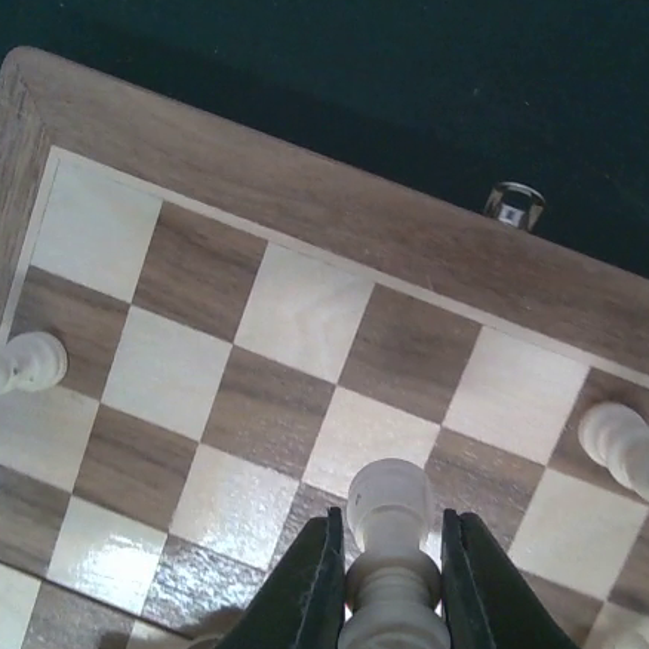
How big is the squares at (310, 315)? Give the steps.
Real size ≈ 3.0 cm
Edges: (251, 292), (356, 333)
Size in the image = √((356 − 251)² + (333 − 292)²) = 113 px
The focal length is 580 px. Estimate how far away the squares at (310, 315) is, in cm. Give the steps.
Distance from the camera = focal length × real size / size in the image = 580 × 3.0 / 113 = 15.4 cm
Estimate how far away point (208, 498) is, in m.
0.165
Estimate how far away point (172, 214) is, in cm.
15.5
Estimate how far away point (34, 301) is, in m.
0.161
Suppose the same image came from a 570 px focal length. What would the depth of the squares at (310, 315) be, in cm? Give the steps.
Distance from the camera = focal length × real size / size in the image = 570 × 3.0 / 113 = 15.1 cm
